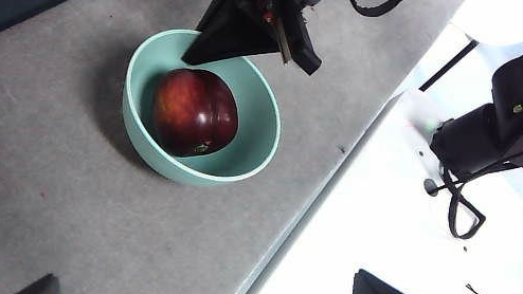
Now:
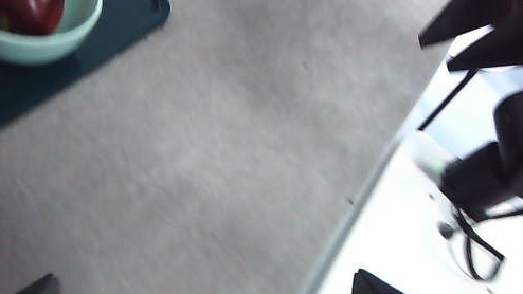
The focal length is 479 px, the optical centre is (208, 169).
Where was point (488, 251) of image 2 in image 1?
[470, 211]
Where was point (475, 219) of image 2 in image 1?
[461, 179]
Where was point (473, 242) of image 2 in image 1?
[458, 203]
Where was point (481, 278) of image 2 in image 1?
[459, 236]
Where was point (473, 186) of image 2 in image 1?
[464, 147]
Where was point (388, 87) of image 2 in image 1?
[392, 41]
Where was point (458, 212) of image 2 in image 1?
[445, 170]
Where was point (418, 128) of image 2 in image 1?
[418, 88]
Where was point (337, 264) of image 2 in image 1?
[321, 208]
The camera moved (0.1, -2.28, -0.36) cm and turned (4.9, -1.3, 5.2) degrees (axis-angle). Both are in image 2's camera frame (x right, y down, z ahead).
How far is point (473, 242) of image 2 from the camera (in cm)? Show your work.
Match in image 1: (458, 203)
Lens distortion: small
Corrected for the turn = (458, 203) rotated by (-4.9, 1.3, -5.2) degrees = (478, 221)
Shift in y = 221 - 242 = -21 px
Pixels from centre = 221 - 169 = 52 px
Depth = (focal length * move down - pixels from centre * move ahead) / shift = (479 * (-2.28) - 52 * (-0.36)) / (-21) = (-1092.12 - (-18.72)) / (-21) = -1073.4 / (-21) = 51.1 cm
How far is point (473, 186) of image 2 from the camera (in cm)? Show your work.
Match in image 1: (464, 147)
Lens distortion: small
Corrected for the turn = (464, 147) rotated by (-4.9, 1.3, -5.2) degrees = (476, 164)
Shift in y = 164 - 186 = -22 px
Pixels from centre = 164 - 169 = -5 px
Depth = (focal length * move down - pixels from centre * move ahead) / shift = (479 * (-2.28) - (-5) * (-0.36)) / (-22) = (-1092.12 - 1.8) / (-22) = -1093.92 / (-22) = 49.7 cm
